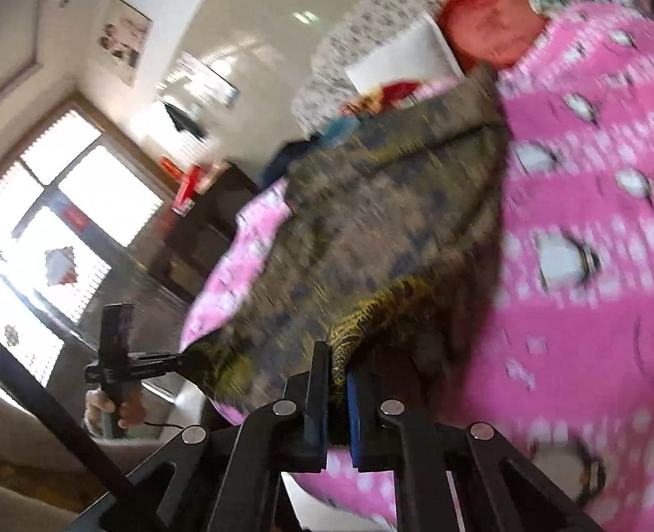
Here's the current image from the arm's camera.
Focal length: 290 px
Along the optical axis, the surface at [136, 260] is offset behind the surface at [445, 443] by 2.073 m.
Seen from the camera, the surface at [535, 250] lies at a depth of 0.168 m.
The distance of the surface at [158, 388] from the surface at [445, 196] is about 2.322 m.
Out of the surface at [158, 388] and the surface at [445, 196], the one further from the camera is the surface at [158, 388].
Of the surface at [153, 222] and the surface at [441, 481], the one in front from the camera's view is the surface at [441, 481].
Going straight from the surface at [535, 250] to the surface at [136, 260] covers 2.670 m.
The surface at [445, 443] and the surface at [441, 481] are 0.019 m apart.
